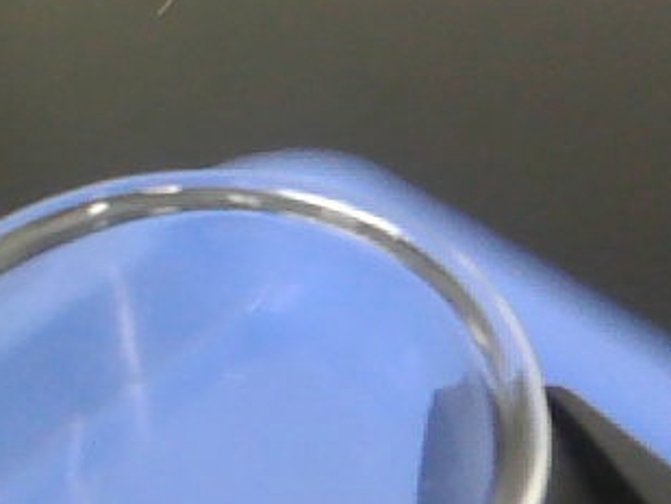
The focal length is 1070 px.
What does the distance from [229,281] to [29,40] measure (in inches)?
13.38

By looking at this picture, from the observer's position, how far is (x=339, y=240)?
0.117 m

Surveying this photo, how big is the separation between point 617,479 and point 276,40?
33.8cm

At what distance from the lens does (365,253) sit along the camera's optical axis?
0.116 meters

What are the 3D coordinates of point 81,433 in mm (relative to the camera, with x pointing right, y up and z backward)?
(-60, -43, -255)

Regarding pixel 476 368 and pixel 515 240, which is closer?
pixel 476 368

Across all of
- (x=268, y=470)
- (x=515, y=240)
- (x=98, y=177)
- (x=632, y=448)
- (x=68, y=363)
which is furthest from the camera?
(x=98, y=177)

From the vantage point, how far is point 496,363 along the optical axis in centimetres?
10.7

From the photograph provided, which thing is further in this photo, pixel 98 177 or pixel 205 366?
pixel 98 177

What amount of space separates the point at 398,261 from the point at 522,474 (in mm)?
27

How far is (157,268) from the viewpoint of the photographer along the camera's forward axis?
12.4 centimetres

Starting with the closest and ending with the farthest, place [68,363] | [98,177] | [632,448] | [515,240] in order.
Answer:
[632,448], [68,363], [515,240], [98,177]

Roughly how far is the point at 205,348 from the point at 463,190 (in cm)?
10.8

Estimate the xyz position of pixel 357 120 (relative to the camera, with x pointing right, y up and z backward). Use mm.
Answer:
(7, 45, -370)

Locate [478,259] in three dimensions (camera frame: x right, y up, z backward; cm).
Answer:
(3.5, -0.2, -27.3)

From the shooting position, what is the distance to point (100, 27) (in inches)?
17.23

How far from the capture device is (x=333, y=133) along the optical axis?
36.6cm

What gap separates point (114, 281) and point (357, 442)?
15.2 cm

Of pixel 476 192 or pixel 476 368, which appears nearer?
pixel 476 368

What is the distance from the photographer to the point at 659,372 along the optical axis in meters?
0.234

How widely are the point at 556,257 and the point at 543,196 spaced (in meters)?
0.027

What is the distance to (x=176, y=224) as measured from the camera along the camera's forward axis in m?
0.119

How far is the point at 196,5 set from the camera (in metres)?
0.444
